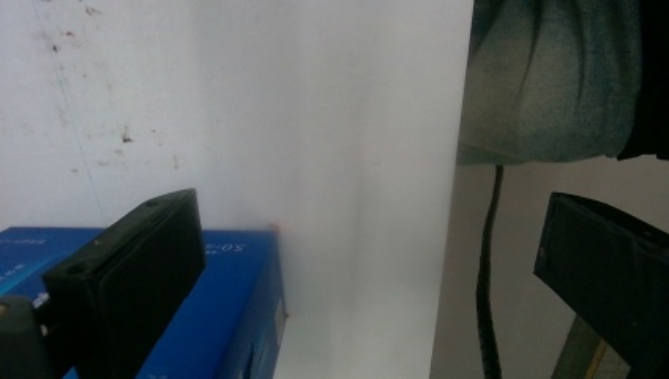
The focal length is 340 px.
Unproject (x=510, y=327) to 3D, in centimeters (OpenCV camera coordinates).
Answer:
(61.6, 48.4, 119.5)

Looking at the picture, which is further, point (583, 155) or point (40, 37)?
point (583, 155)

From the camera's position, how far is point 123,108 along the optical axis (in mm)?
258

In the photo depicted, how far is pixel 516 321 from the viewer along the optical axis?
1184 mm

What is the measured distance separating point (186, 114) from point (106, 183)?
98 mm

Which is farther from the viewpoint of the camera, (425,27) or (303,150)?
(303,150)

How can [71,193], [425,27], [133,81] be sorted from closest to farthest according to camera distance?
1. [425,27]
2. [133,81]
3. [71,193]

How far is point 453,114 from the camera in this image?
24.7cm

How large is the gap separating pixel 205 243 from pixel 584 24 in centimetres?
39.6

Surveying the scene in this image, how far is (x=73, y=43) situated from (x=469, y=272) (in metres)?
1.113

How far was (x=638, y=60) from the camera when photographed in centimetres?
30.9

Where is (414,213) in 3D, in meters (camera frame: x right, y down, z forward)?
(0.064, 0.020, 0.279)

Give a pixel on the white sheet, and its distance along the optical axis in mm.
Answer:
(316, 158), 266 mm

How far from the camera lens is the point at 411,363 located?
34.1cm

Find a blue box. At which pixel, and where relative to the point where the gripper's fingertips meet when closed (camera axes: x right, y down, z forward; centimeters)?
(229, 316), offset (-7.1, 6.6, 8.5)

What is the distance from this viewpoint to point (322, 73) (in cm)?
24.2

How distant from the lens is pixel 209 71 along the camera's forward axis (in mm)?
245

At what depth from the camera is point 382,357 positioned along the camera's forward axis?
1.118 ft

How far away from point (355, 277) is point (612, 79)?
0.306m
